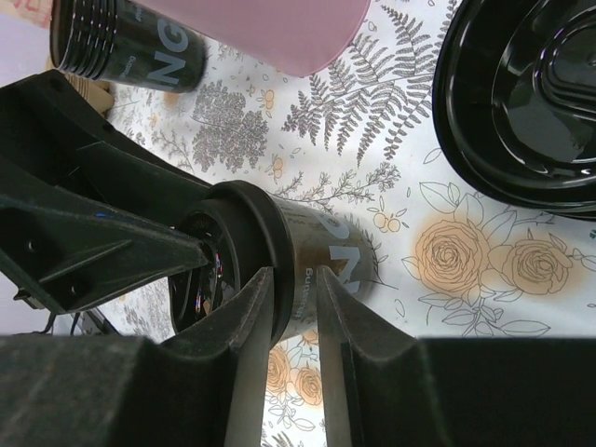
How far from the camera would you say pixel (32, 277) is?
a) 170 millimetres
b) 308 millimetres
a
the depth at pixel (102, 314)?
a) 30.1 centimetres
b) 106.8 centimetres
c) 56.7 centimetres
c
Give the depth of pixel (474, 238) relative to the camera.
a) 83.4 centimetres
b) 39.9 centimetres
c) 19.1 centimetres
c
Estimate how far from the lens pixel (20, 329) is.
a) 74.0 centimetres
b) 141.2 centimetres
a
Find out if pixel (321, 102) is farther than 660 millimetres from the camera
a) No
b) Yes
a
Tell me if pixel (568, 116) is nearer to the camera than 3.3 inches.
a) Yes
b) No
b
